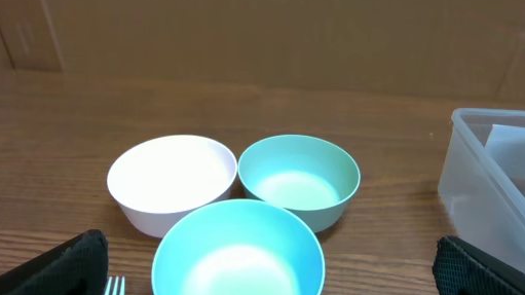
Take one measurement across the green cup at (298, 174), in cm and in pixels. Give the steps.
Real size ≈ 11.7 cm
Edges: (249, 148), (347, 200)
Size in pixels = √((347 − 249)² + (200 − 148)²) = 111 px
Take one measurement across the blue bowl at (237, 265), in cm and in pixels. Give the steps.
Real size ≈ 11.9 cm
Edges: (154, 256), (323, 256)
Size in pixels = 323 − 154 = 169 px
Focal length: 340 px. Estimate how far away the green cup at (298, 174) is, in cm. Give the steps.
Depth = focal length × real size / size in pixels = 340 × 11.7 / 111 = 35.8 cm
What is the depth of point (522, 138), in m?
0.341
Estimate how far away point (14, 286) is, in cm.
6.3
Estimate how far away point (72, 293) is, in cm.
8.1
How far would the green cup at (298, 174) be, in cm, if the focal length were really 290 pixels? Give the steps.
Depth = focal length × real size / size in pixels = 290 × 11.7 / 111 = 30.6 cm
